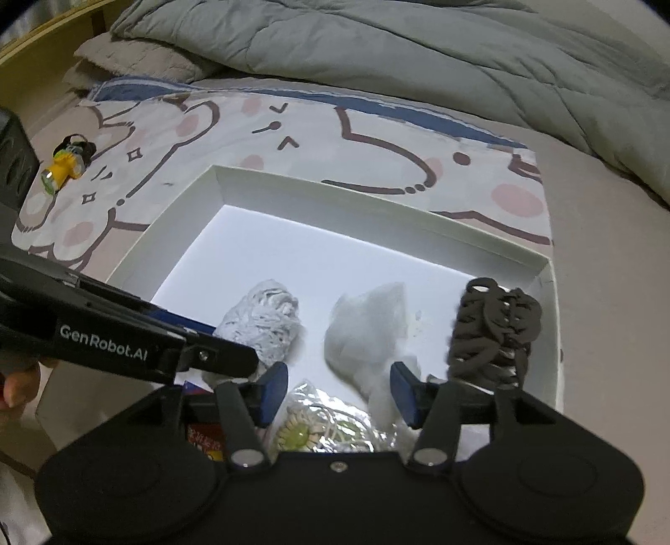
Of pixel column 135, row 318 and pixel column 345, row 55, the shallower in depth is pixel column 135, row 318.
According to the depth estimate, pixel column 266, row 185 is 0.26 m from the camera.
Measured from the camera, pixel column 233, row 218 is 0.29 m away.
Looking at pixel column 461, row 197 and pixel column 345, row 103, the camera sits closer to pixel column 461, row 197.
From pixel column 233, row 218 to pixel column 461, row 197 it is 0.25 m.
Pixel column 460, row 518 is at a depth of 0.04 m.
